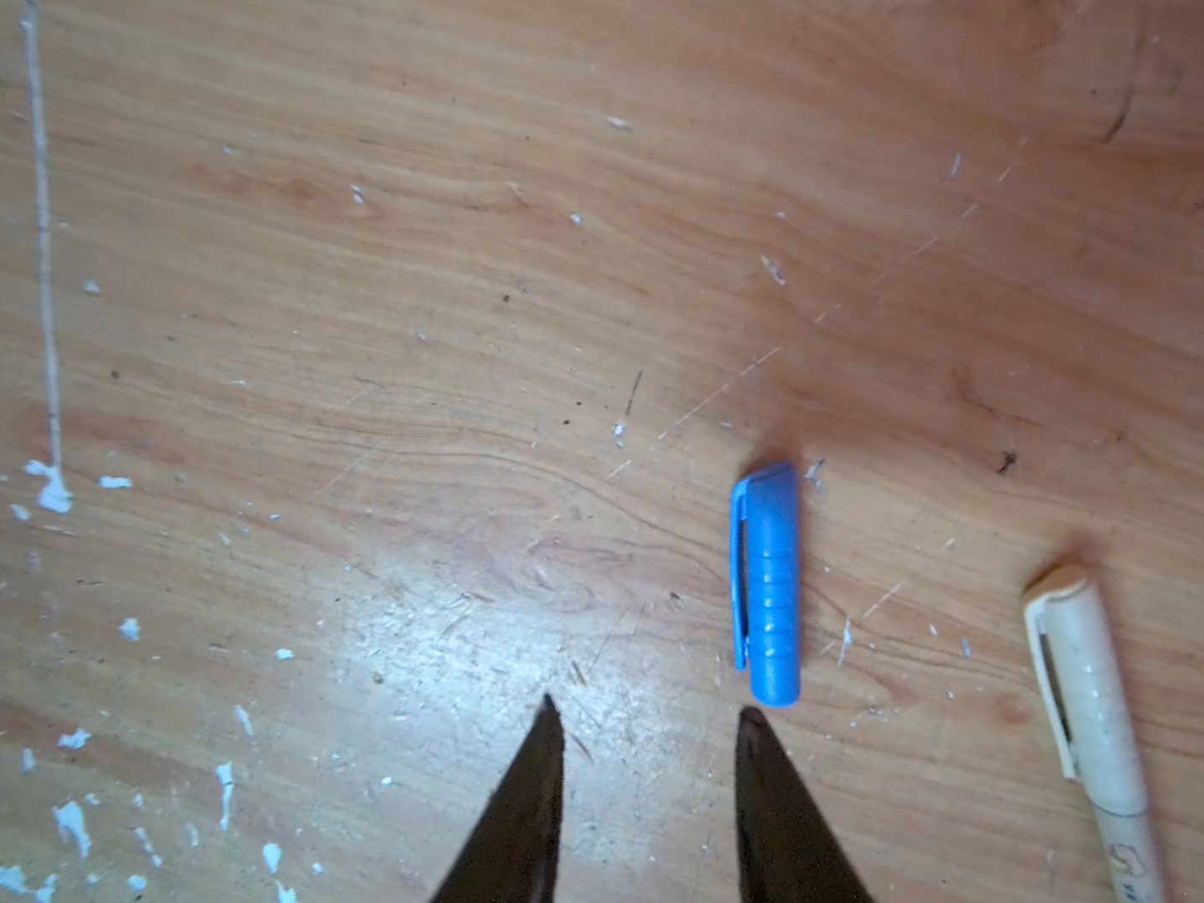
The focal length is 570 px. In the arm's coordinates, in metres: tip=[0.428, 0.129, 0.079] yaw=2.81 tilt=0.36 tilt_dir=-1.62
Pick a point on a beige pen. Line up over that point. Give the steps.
Beige pen: pixel (1088, 716)
Where the gripper would land: (667, 584)
Gap right in the picture ≈ 0.103 m
Gap up in the picture ≈ -0.024 m
Picture right, in the arm's axes = (cos(yaw), sin(yaw)) = (cos(2.81), sin(2.81)) = (-0.946, 0.326)
Picture up, in the arm's axes = (-sin(yaw), cos(yaw)) = (-0.326, -0.946)
Move = gap right × picture right + gap up × picture up = 0.103 × (-0.946, 0.326) + (-0.024) × (-0.326, -0.946) = (-0.090, 0.056) m
New position = tip + move = (0.428, 0.129) + (-0.090, 0.056) = (0.338, 0.185) m
Length of the move = √((-0.090)² + 0.056²) = 0.106 m
Lined up before moving (within 0.02 m)? 0.106 ≥ 0.02, so no
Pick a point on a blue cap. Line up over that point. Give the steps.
Blue cap: pixel (767, 583)
Where the gripper would land: (667, 584)
Gap right in the picture ≈ 0.025 m
Gap up in the picture ≈ 0.007 m
Picture right, in the arm's axes = (cos(yaw), sin(yaw)) = (cos(2.81), sin(2.81)) = (-0.946, 0.326)
Picture up, in the arm's axes = (-sin(yaw), cos(yaw)) = (-0.326, -0.946)
Move = gap right × picture right + gap up × picture up = 0.025 × (-0.946, 0.326) + 0.007 × (-0.326, -0.946) = (-0.026, 0.002) m
New position = tip + move = (0.428, 0.129) + (-0.026, 0.002) = (0.402, 0.131) m
Length of the move = √((-0.026)² + 0.002²) = 0.026 m
Lined up before moving (within 0.02 m)? 0.026 ≥ 0.02, so no
